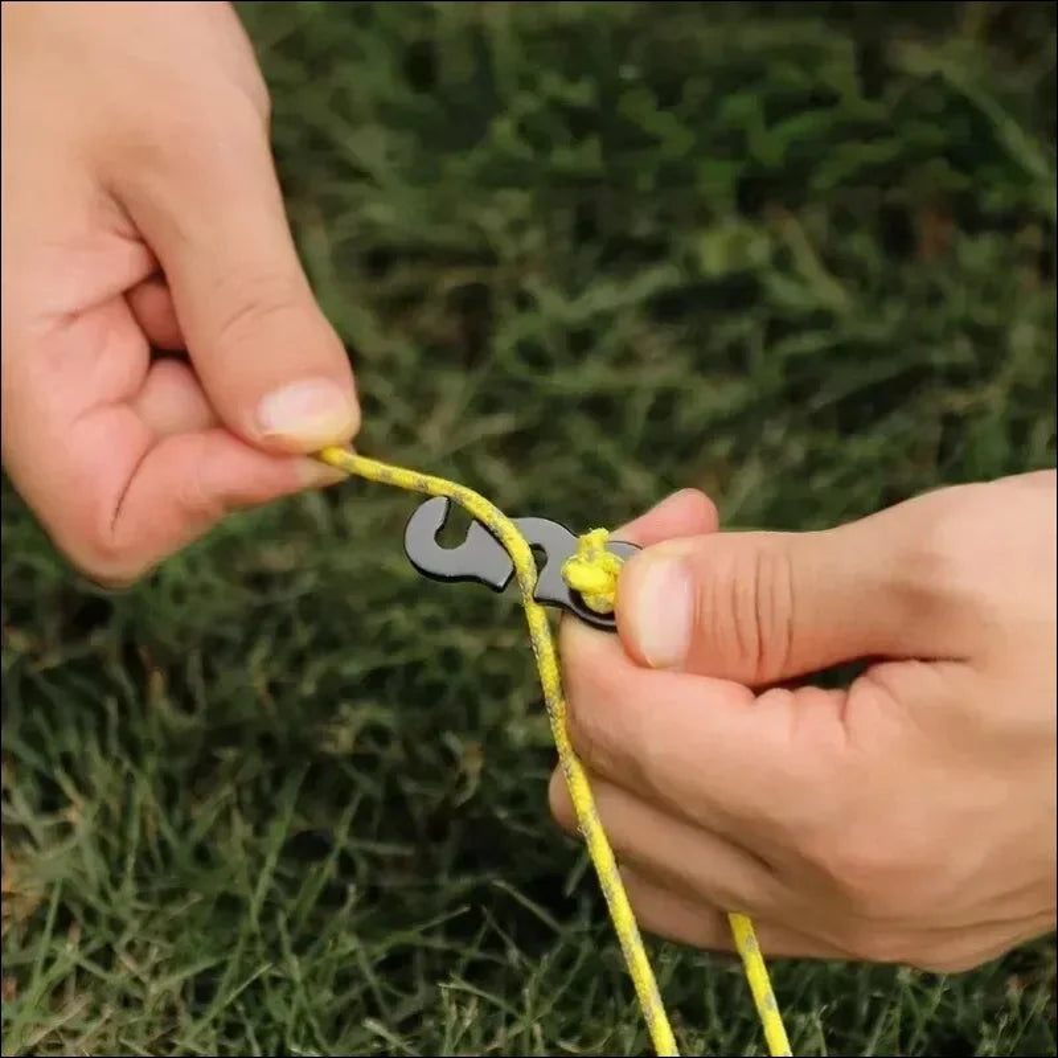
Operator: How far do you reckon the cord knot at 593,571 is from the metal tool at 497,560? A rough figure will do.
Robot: 2 cm
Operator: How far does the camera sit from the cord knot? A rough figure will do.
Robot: 36 cm
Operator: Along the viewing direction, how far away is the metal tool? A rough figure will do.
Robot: 38 cm
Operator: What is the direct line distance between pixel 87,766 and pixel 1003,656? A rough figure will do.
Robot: 23 cm
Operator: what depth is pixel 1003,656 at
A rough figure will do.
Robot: 34 cm
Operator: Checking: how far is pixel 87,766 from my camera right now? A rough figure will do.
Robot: 51 cm
